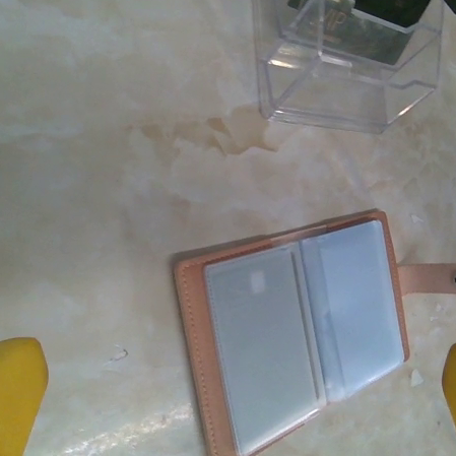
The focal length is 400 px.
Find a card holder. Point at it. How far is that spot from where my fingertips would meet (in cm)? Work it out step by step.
Where the fingertips would meet: pixel (244, 361), depth ≈ 9.4 cm
Card holder: pixel (294, 321), depth ≈ 21.7 cm
Ahead = object depth − fingertip depth = 21.7 − 9.4 = 12.3 cm
Right of the fingertips ≈ 2.8 cm
Down from the fingertips ≈ 2.3 cm
Total distance = √(ahead² + right² + down²) = √(12.3² + 2.8² + 2.3²) = 12.8 cm
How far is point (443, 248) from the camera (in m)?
0.315
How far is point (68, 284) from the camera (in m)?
0.164
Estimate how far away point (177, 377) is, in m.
0.186
